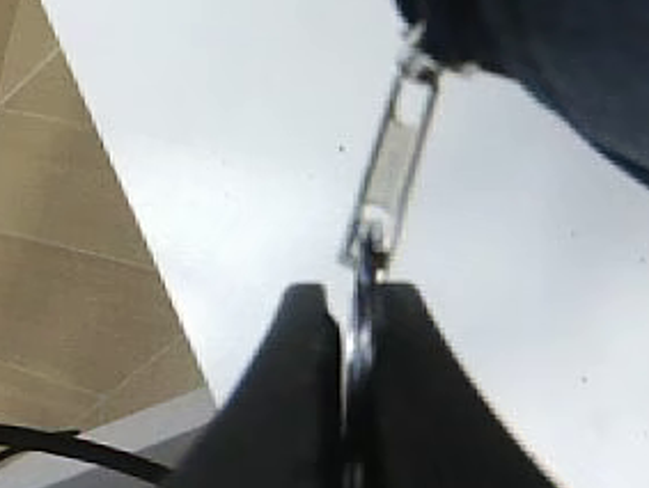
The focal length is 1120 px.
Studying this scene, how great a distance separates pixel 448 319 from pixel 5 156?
1.429 meters

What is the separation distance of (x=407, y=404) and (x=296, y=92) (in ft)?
0.613

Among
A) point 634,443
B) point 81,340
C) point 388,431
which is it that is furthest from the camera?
point 81,340

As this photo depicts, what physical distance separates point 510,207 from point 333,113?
0.052 m

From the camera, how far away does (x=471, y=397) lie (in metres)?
0.095

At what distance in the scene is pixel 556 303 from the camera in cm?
22.9

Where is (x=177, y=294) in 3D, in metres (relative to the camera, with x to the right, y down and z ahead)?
(-0.037, 0.012, 0.286)

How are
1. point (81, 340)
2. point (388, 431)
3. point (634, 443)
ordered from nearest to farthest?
point (388, 431), point (634, 443), point (81, 340)

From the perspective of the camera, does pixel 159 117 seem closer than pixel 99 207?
Yes

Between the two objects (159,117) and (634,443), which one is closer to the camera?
(634,443)

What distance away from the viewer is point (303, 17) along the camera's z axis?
0.275 m

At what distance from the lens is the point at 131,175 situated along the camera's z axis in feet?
0.982

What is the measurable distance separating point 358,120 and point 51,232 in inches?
51.52

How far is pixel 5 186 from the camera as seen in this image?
157.6cm

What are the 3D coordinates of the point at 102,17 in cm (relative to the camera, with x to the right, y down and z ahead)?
(-6.3, -6.4, 31.5)

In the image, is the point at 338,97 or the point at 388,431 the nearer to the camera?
the point at 388,431

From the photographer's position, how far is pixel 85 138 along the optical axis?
150.0 cm

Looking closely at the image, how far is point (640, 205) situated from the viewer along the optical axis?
0.731 feet

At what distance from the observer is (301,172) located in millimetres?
269

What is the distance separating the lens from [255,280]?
27.2 cm

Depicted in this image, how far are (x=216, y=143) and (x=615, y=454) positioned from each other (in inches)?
4.90

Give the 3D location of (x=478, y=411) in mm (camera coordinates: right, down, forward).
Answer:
(12, 13, 93)

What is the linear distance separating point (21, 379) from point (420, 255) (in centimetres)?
134.6
